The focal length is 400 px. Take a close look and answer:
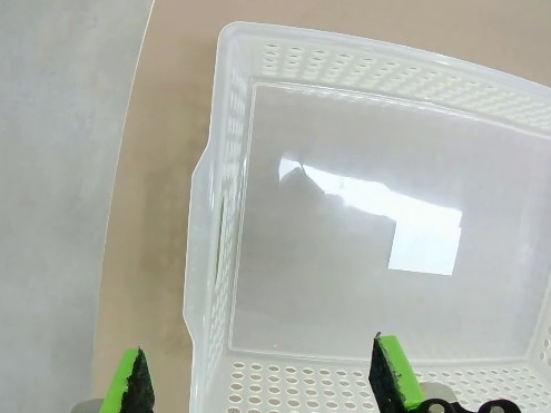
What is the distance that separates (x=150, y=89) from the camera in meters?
0.244

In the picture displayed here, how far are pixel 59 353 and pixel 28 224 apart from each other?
0.450 meters

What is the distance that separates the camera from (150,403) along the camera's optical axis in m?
0.112

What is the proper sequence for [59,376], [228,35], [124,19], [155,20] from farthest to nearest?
[59,376] > [124,19] > [155,20] > [228,35]

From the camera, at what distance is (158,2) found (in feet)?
0.777

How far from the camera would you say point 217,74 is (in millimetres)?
173

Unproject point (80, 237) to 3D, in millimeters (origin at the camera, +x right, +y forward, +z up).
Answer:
(-583, 1111, -89)

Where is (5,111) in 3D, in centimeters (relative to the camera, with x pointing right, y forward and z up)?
(-84.2, 104.7, 31.3)

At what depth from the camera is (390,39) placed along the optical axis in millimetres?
243

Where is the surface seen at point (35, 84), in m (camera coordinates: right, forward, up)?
(-0.724, 1.041, 0.387)

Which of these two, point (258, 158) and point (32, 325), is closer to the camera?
point (258, 158)

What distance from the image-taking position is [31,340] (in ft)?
3.770

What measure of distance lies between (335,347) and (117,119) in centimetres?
99.9

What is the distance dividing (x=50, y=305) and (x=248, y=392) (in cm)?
117.0

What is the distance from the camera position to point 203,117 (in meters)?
0.248

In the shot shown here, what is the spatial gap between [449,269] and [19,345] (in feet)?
4.643

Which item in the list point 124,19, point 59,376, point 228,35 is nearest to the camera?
point 228,35

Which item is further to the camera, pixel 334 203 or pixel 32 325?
pixel 32 325

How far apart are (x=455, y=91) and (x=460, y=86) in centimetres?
1.1

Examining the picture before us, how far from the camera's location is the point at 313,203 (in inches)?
10.03

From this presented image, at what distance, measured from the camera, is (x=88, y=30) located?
3.372 ft

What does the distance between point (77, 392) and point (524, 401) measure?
1385mm

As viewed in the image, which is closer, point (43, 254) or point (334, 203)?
point (334, 203)
